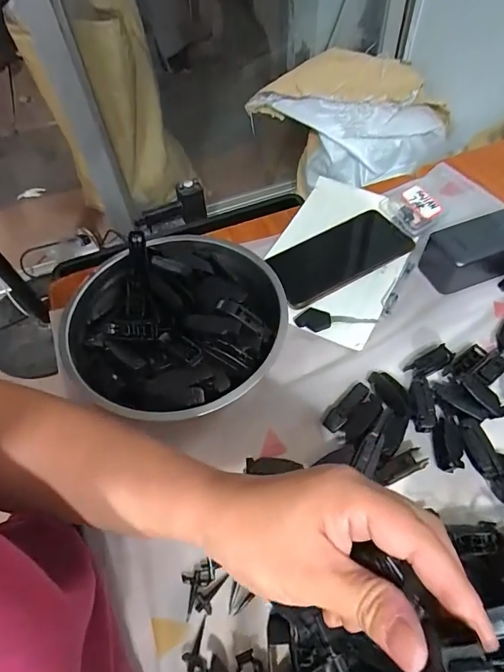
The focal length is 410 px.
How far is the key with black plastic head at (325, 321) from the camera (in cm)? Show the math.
Edges: (304, 310), (375, 324)
Physical span across the line of sight ≈ 7.5 cm
Span in pixels = sqrt((375 - 304)^2 + (324 - 310)^2) = 72 px
Depth = focal length * physical span / span in pixels = 410 * 7.5 / 72 = 42.7 cm
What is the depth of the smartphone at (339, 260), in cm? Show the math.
Edges: (288, 304), (412, 239)
Physical span across the line of sight ≈ 16.1 cm
Span in pixels = sqrt((412 - 288)^2 + (304 - 239)^2) = 140 px
Depth = focal length * physical span / span in pixels = 410 * 16.1 / 140 = 47.2 cm
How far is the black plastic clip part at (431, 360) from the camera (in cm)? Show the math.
Edges: (404, 372), (447, 348)
Physical span across the line of sight ≈ 4.8 cm
Span in pixels = sqrt((447 - 404)^2 + (372 - 348)^2) = 49 px
Depth = focal length * physical span / span in pixels = 410 * 4.8 / 49 = 40.2 cm
